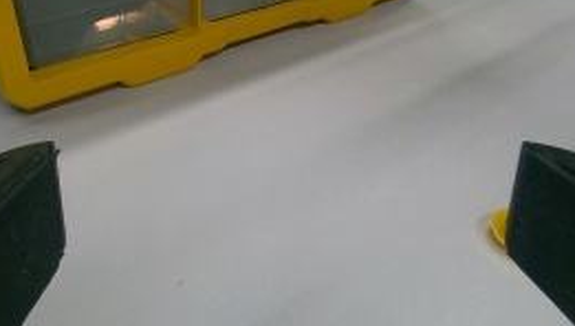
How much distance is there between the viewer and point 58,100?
281 millimetres

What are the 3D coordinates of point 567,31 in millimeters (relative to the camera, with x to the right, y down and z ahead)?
(244, -116, 443)

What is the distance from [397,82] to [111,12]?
0.200 m

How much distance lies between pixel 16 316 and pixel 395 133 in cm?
25.2

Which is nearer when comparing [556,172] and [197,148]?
[556,172]

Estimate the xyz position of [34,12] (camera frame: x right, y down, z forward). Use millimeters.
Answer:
(-140, -83, 245)

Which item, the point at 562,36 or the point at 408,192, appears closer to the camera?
the point at 408,192

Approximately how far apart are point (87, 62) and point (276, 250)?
0.162 meters

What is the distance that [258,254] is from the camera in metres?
0.214

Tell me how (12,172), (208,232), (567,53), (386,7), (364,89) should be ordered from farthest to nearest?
(386,7) → (567,53) → (364,89) → (208,232) → (12,172)

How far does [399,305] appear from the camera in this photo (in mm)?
205

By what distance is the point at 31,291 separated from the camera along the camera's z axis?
77mm

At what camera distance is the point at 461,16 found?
0.448 meters

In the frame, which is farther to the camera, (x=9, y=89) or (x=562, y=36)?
(x=562, y=36)

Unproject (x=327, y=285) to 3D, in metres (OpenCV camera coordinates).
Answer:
(0.016, 0.051, 0.207)

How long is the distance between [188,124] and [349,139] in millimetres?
95

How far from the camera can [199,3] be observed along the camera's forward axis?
12.31 inches

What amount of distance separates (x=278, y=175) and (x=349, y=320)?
8.6cm

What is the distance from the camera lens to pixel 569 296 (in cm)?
8.0

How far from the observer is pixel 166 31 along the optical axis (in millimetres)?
314

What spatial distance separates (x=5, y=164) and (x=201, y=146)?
187 millimetres

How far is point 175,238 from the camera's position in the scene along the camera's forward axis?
0.702 ft

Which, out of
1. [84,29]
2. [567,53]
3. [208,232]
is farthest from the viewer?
[567,53]
